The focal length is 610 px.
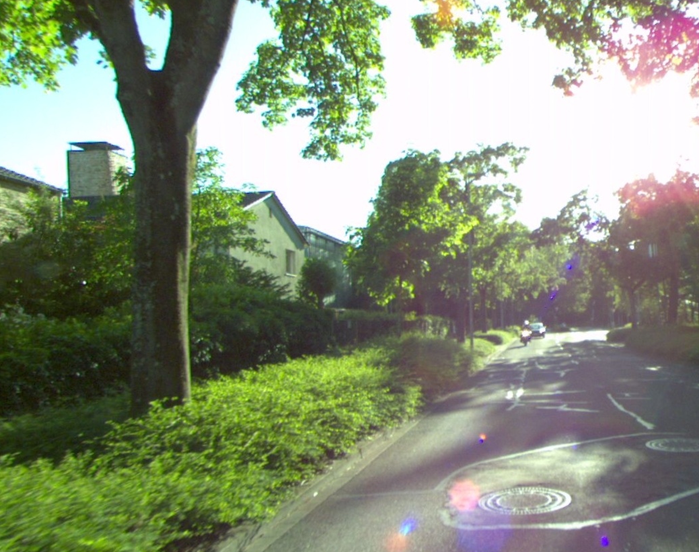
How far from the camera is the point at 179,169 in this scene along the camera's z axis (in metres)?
7.06

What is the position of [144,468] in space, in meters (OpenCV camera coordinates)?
(-1.56, 1.60, 5.65)

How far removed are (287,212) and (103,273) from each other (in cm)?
1513

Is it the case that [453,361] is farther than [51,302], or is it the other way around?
[51,302]

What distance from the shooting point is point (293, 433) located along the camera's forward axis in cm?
686

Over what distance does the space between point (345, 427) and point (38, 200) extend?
17.9 meters

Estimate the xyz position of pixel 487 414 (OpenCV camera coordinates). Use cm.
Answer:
(251, 250, 1077)

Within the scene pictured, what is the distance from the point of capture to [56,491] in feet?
18.6

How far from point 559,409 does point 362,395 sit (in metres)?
4.97

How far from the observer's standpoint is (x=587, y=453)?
762cm

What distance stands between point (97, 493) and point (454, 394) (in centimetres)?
1000

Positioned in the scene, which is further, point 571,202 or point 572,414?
point 571,202

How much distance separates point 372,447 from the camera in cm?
823

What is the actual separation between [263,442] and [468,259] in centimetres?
2419

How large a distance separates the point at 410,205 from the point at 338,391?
963 cm

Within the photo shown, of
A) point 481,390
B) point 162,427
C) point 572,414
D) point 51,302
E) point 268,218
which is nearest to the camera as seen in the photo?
point 162,427

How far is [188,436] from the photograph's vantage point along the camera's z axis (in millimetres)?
6289

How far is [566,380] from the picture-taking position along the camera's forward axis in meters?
18.2

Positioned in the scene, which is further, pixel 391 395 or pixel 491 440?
pixel 391 395

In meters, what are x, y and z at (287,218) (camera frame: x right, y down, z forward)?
(-2.67, -2.92, 35.25)

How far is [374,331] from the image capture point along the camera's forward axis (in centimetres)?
2949

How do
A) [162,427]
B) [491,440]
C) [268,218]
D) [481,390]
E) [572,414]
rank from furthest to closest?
[268,218] → [481,390] → [572,414] → [491,440] → [162,427]

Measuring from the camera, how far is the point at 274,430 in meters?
6.57
